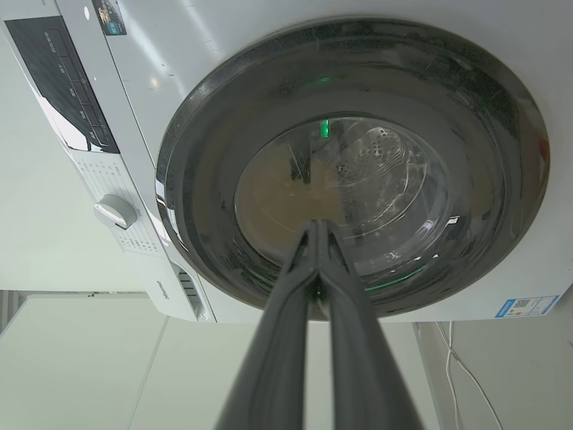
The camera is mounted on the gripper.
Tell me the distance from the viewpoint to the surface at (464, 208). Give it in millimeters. About 387 mm.
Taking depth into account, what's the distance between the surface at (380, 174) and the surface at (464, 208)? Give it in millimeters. About 127 mm.
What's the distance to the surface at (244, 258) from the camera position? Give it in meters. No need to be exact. About 0.49 m.
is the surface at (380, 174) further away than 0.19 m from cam Yes.
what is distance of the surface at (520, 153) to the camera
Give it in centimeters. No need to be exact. About 31 cm.
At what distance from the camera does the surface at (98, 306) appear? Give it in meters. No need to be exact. About 1.64 m.
